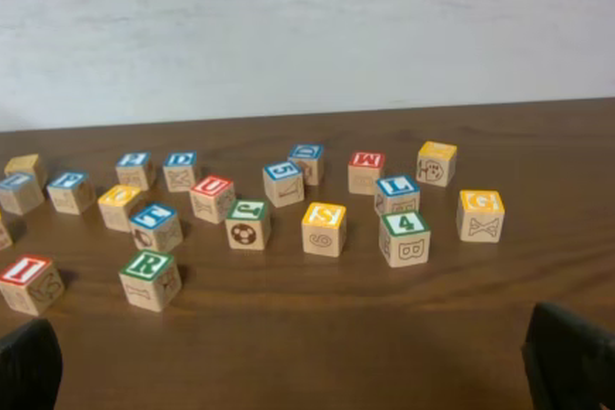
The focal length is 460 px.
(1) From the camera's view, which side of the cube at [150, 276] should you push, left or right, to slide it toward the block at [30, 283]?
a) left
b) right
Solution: b)
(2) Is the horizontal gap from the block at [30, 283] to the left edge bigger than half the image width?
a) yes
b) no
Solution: b)
